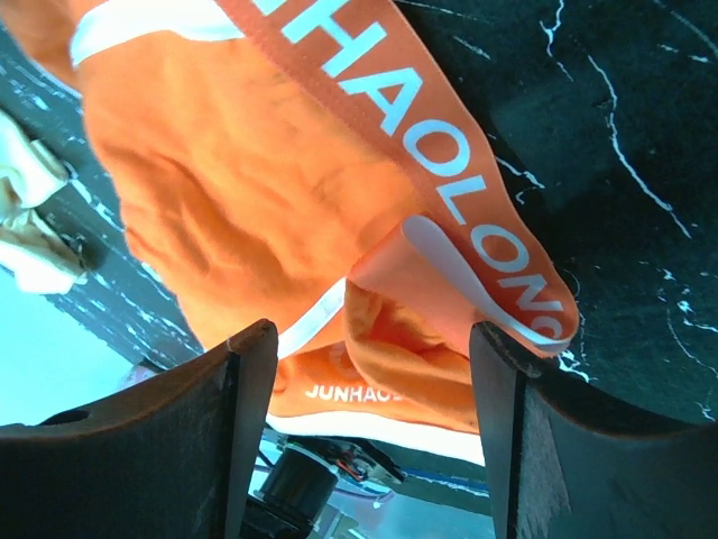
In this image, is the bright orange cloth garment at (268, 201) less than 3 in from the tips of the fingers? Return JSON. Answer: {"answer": true}
